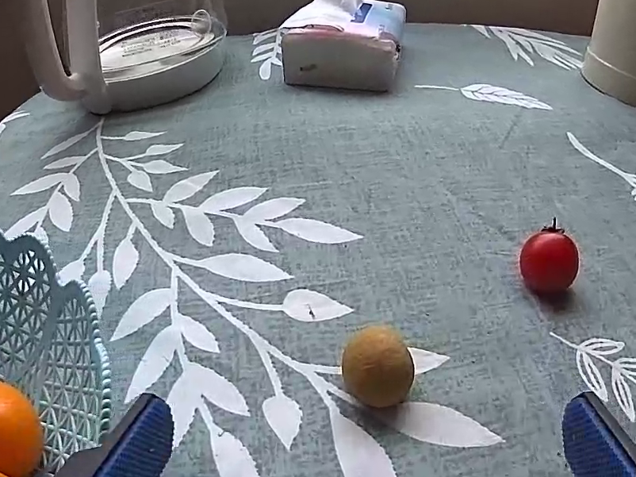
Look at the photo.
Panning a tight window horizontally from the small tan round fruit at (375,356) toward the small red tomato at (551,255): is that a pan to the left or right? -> right
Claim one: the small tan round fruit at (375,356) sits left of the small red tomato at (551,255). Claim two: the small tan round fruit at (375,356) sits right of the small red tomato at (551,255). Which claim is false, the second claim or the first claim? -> the second claim
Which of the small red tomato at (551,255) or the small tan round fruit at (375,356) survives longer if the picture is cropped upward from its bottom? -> the small red tomato
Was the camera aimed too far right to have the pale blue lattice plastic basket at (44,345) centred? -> yes
